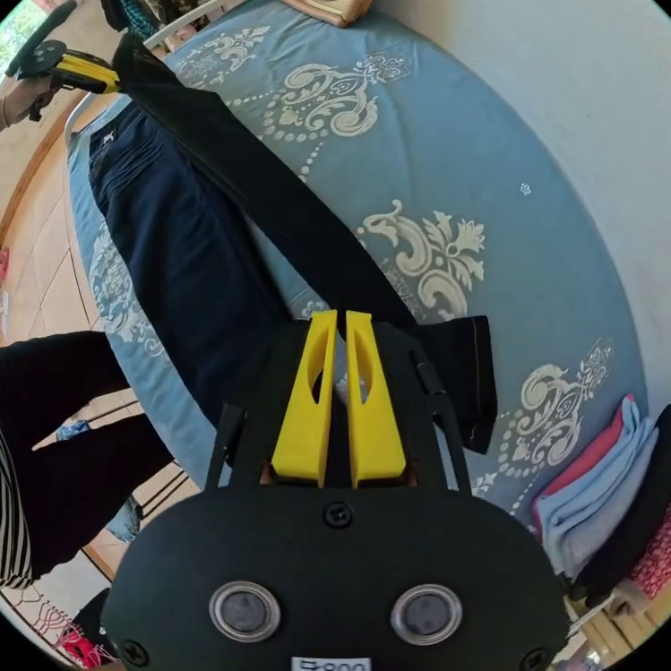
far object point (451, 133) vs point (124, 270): point (124, 270)
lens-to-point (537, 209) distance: 26 cm
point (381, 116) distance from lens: 27 cm
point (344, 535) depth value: 4 cm
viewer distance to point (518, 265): 27 cm
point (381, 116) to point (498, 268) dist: 27 cm
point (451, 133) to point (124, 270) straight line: 54 cm
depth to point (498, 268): 28 cm
